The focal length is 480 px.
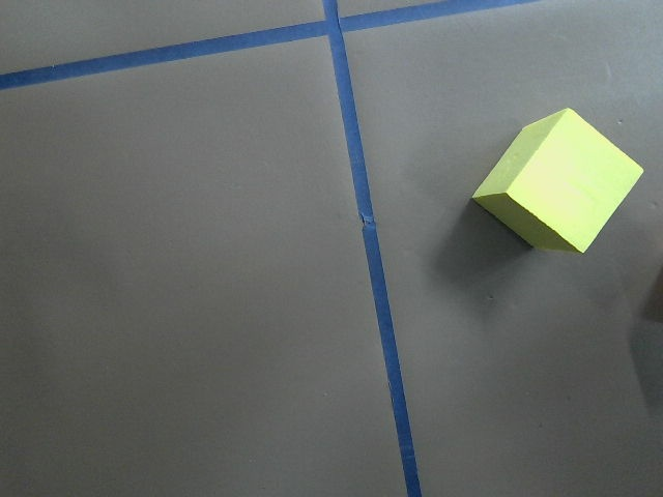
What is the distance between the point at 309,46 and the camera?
0.33m

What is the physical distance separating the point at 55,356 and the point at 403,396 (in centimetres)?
24.0

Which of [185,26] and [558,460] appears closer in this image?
[185,26]

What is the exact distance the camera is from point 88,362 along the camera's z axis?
0.33 m

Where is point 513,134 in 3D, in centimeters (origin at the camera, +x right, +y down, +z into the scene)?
(12.6, -8.2, 33.5)

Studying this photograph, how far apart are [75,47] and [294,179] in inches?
6.63

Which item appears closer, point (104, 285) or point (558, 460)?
point (104, 285)

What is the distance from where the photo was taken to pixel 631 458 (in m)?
0.35

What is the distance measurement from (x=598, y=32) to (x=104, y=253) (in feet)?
1.22

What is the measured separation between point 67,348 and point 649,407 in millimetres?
414

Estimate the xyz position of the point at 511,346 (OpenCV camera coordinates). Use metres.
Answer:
(0.127, 0.067, 0.342)

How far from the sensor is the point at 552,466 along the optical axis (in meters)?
0.35

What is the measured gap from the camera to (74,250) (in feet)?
1.06

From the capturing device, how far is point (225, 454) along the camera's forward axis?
1.100 feet

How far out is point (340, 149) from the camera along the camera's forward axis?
329 mm

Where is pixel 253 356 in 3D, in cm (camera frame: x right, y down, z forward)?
(-5.4, 7.3, 33.3)

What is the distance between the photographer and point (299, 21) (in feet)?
1.06

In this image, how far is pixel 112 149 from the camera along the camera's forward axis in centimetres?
32.2

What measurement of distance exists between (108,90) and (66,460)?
0.831ft

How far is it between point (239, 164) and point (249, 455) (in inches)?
7.94
